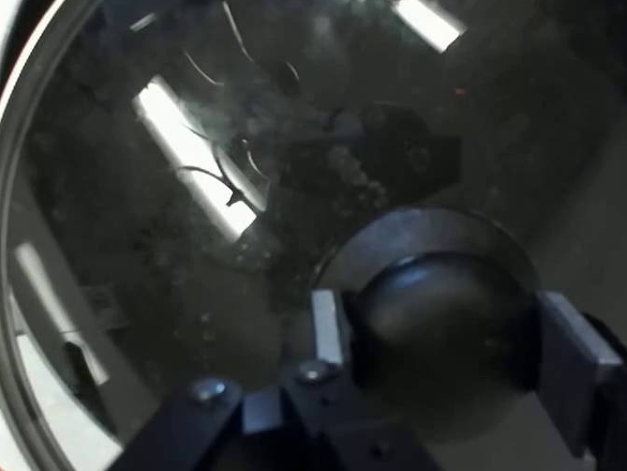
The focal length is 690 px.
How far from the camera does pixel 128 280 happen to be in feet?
0.673

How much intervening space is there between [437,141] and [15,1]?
0.206 meters

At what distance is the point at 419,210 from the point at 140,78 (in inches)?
3.49

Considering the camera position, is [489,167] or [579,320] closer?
[579,320]

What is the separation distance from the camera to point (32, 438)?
208 mm

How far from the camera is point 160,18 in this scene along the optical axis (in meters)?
0.192

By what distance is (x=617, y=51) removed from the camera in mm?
193

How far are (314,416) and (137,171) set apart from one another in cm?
11.2

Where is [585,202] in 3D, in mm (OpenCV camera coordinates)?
(78, -9, 199)

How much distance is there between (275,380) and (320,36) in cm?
10.2

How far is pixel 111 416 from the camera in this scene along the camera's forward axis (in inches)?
8.39

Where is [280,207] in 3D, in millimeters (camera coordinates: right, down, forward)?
(-10, -8, 200)

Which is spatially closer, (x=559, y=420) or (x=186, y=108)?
(x=559, y=420)

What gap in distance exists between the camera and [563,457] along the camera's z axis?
0.205 meters

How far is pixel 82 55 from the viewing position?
194 millimetres

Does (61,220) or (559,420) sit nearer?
(559,420)

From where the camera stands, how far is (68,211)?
0.202 metres

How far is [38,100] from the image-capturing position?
0.643ft

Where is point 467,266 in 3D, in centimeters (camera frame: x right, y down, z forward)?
(3.4, 0.7, 15.1)

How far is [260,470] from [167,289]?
100 millimetres

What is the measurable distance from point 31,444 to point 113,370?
34 mm
